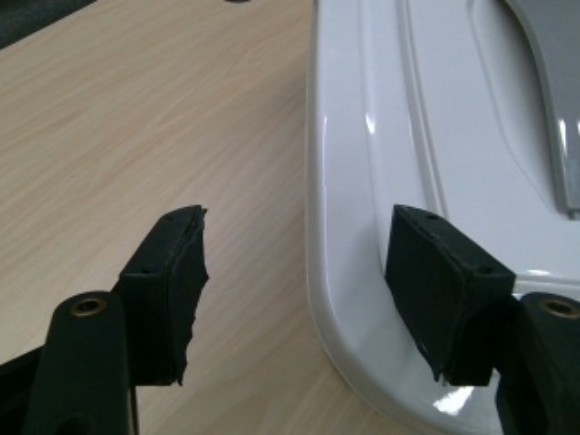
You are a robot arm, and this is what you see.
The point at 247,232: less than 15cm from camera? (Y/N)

N

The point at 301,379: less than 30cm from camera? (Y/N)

Y

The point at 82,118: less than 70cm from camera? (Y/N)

Y

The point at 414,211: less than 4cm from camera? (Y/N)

N

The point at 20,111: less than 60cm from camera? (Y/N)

Y

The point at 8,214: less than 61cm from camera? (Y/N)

Y

